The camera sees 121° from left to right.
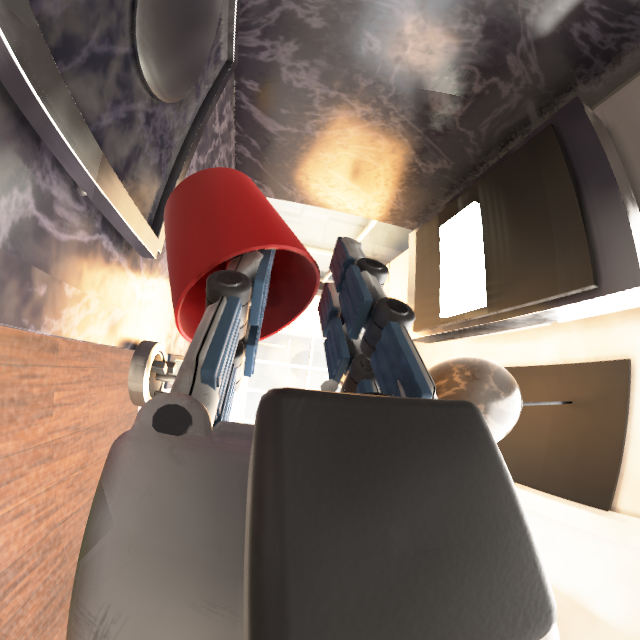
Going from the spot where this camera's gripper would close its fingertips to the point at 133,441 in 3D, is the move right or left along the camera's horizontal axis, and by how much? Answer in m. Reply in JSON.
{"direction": "left", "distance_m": 0.022}

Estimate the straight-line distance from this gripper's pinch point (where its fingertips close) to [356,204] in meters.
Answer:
1.334

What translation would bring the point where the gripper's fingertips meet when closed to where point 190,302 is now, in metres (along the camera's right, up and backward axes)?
(-0.060, -0.006, -0.006)

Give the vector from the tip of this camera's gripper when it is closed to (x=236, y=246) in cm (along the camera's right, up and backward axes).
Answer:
(-2.2, 1.2, 3.9)

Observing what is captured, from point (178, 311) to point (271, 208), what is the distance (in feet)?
0.220

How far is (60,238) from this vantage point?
0.218 meters

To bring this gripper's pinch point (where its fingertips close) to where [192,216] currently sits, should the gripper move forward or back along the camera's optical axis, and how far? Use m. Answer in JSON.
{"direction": "back", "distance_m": 0.024}

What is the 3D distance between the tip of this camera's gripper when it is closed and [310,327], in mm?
3099

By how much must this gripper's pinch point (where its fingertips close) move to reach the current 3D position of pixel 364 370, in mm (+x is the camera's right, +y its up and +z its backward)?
(27, -35, 32)

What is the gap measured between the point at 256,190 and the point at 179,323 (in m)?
0.080

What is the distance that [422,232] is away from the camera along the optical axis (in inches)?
44.36

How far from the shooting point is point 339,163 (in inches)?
42.27

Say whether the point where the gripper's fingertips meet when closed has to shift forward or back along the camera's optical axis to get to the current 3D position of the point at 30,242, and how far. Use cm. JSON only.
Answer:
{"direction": "forward", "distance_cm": 2.4}

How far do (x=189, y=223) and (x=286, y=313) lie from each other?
73 millimetres

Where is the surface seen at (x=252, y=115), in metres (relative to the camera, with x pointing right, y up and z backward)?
(-0.226, 0.685, -0.842)

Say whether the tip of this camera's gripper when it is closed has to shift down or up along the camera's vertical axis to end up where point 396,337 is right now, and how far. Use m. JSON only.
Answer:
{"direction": "down", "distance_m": 0.021}

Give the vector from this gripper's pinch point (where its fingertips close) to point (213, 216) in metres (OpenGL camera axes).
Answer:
(-0.036, 0.029, 0.028)

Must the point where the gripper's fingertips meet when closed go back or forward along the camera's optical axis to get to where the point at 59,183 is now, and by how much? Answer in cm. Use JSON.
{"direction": "forward", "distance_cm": 4.3}

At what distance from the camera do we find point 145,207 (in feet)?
1.206

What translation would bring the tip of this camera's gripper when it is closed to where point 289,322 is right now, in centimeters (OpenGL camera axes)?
(-0.7, -1.7, -1.9)
